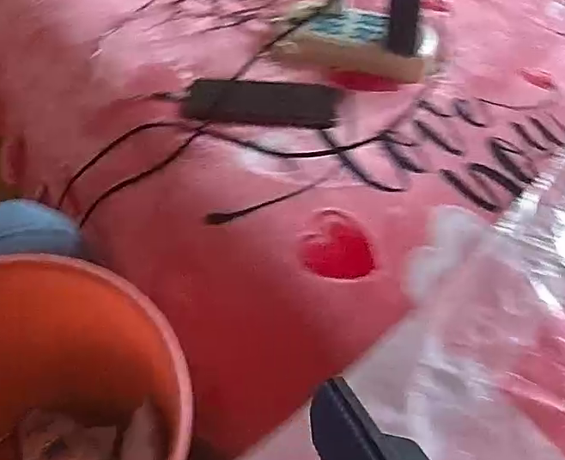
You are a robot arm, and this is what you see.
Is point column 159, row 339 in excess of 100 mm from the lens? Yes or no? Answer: Yes
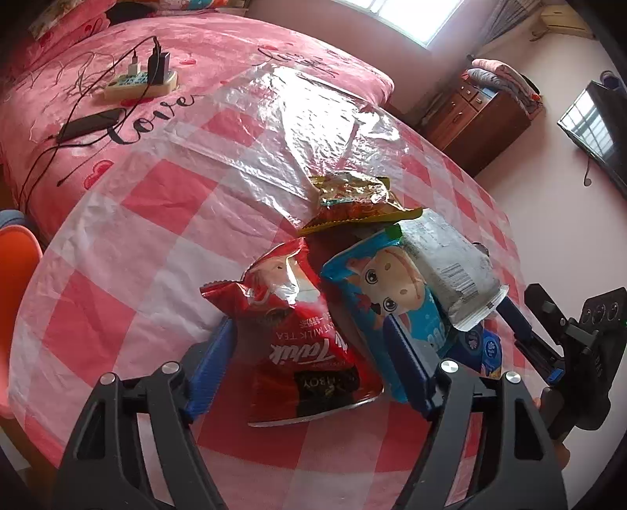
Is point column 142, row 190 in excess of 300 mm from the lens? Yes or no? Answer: No
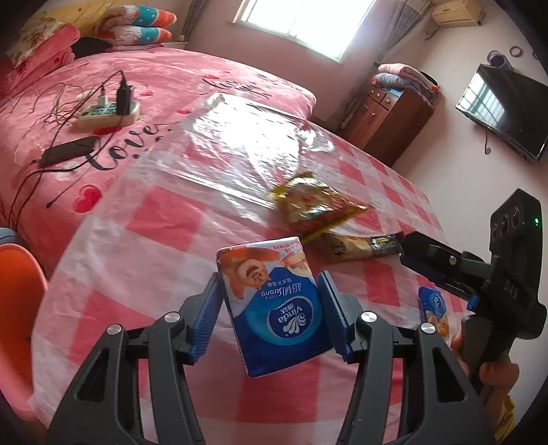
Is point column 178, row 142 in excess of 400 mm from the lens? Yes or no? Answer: No
